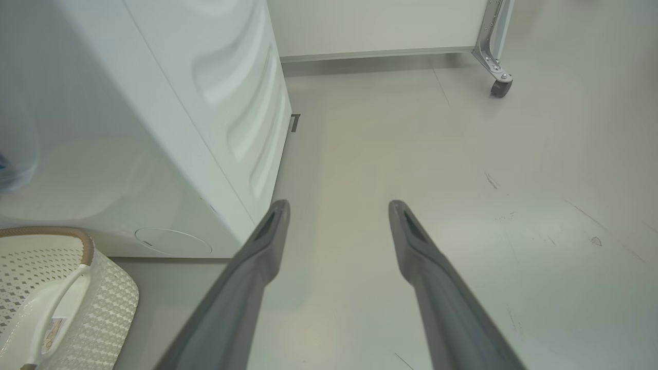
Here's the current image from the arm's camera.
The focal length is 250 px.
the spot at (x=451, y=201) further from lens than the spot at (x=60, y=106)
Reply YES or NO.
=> YES
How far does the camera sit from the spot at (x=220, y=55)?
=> 33.5 cm
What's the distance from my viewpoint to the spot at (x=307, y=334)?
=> 37.7 cm
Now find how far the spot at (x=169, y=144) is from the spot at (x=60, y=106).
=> 8.5 cm
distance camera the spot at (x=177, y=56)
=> 24.9 cm
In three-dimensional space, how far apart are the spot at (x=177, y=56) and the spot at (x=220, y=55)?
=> 9.9 cm
